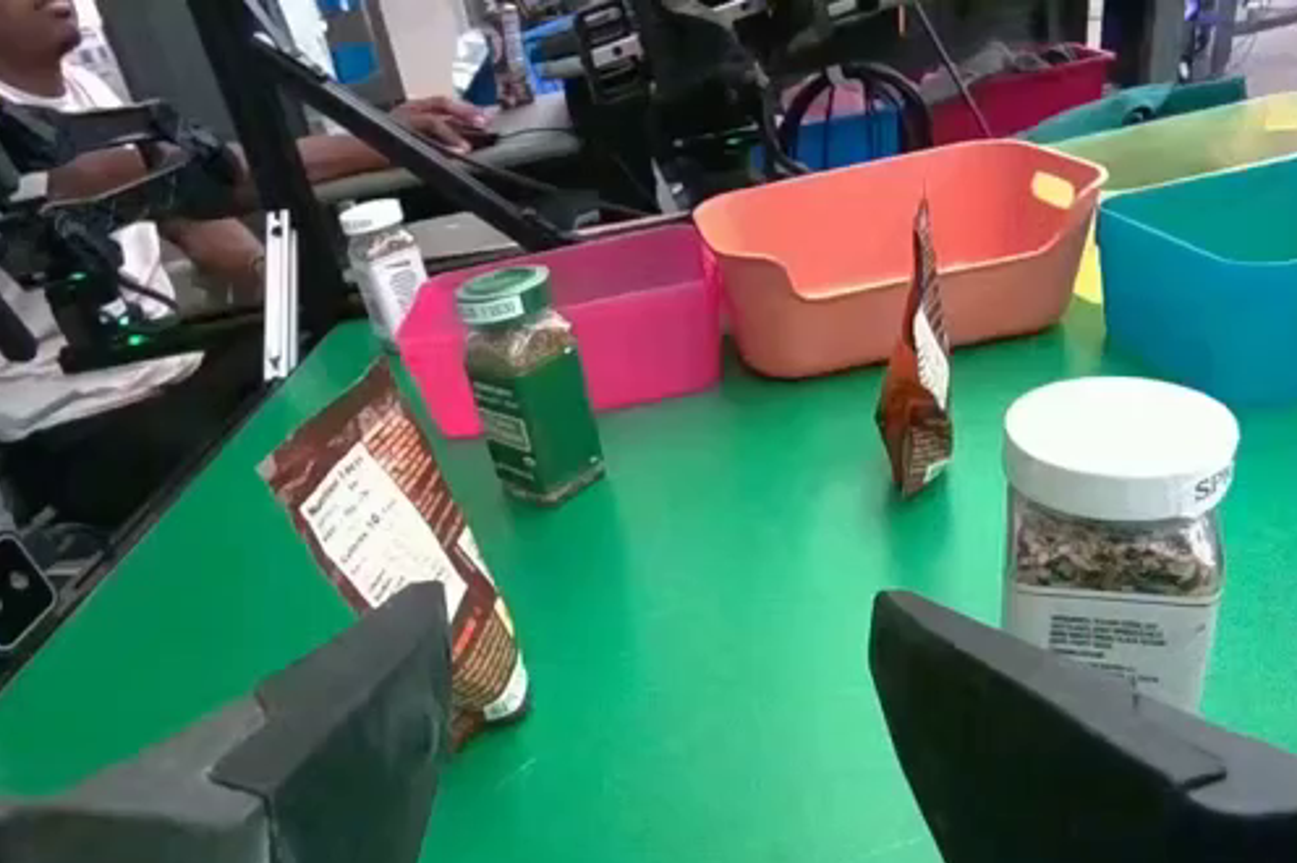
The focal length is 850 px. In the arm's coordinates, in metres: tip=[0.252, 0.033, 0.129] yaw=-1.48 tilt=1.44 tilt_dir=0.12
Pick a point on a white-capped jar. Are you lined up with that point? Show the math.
White-capped jar: pixel (1120, 443)
Spot straight below the gripper: below the image
Offset right in the image ≈ 0.099 m
Offset up in the image ≈ 0.075 m
Image right, in the arm's axes = (cos(yaw), sin(yaw)) = (cos(-1.48), sin(-1.48)) = (0.091, -0.996)
Image up, in the arm's axes = (-sin(yaw), cos(yaw)) = (0.996, 0.091)
Move = offset right × image right + offset up × image up = 0.099 × (0.091, -0.996) + 0.075 × (0.996, 0.091) = (0.084, -0.092) m
New position = tip + move = (0.252, 0.033) + (0.084, -0.092) = (0.336, -0.059) m
Distance to move = √(0.084² + (-0.092)²) = 0.125 m
Lined up (within 0.02 m)? 0.125 ≥ 0.02, so no
